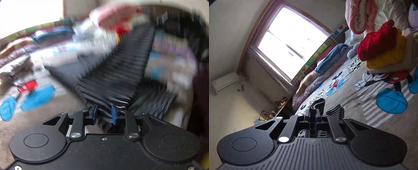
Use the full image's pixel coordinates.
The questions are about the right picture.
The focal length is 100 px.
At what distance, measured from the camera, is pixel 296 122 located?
0.079m

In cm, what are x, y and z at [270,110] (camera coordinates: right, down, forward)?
(-104.6, 56.2, 223.1)

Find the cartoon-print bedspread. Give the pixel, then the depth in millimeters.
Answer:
[359,104], 326 millimeters

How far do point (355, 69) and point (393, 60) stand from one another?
403mm

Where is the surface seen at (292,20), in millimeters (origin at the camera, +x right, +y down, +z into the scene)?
(-403, -1379, 1599)

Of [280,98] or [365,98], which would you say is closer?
[365,98]

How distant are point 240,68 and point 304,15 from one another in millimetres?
2104

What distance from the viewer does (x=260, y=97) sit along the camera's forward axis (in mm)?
2280

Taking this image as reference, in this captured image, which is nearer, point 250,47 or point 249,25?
point 249,25

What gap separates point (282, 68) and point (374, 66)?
1.978 m

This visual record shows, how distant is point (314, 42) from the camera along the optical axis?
1.724 metres

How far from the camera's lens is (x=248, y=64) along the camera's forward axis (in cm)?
208.4

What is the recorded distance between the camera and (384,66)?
281 mm

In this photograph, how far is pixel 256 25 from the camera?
4.848 ft

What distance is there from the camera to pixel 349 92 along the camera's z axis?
18.04 inches

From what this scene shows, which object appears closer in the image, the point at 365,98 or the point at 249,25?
the point at 365,98

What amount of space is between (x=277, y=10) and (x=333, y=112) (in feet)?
7.185

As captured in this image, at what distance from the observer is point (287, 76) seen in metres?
2.035
